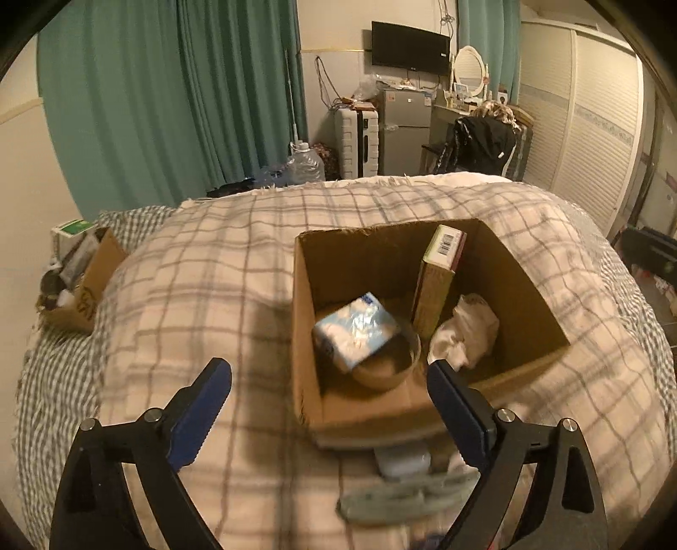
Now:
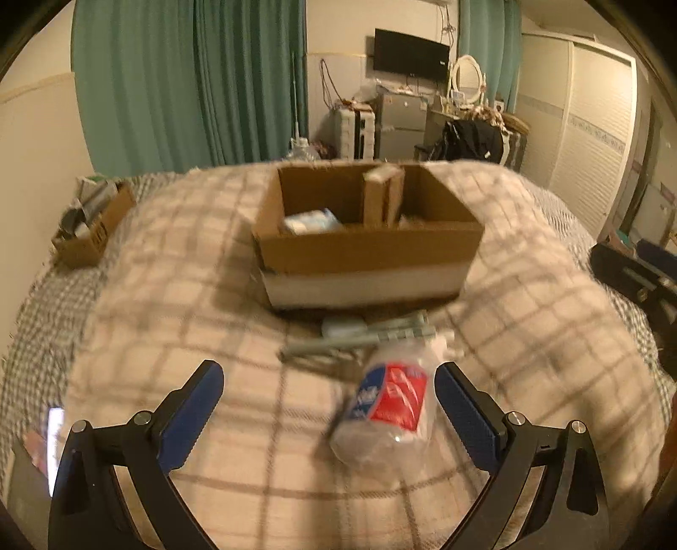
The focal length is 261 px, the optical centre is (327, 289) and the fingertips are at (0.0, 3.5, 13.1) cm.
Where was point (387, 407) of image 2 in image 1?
out of view
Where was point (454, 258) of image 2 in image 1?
[530, 379]
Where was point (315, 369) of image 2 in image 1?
[380, 522]
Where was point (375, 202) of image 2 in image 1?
[437, 295]
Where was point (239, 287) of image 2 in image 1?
[274, 426]
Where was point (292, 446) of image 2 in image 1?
out of view
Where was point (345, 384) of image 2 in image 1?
[410, 526]
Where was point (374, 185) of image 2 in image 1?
[438, 273]
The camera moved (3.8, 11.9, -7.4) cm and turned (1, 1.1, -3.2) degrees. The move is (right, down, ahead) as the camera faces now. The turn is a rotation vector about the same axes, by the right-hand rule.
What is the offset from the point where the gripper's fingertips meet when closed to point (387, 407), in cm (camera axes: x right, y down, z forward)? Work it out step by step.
Same point in image 1: out of view, so can't triangulate
Depth ≈ 14.2 cm
Right of the camera ≈ 3.5 cm
Down from the camera ≈ 7.1 cm
From the fingertips = (right, down, depth) - fingertips = (3.5, 7.1, 14.2) - (0.0, 3.5, 13.1) = (3.5, 3.6, 1.1) cm
If I closed now, would that point be between the fingertips? no
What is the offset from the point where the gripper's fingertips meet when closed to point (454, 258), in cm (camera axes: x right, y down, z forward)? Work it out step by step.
Same point in image 1: (530, 379)
Lens distortion: too large to triangulate
Depth ≈ 23.5 cm
Right of the camera ≈ 12.5 cm
Down from the camera ≈ -3.0 cm
From the fingertips = (right, down, depth) - fingertips = (12.5, -3.0, 23.5) - (0.0, 3.5, 13.1) = (12.5, -6.5, 10.4) cm
If I closed now, would that point be between the fingertips? no
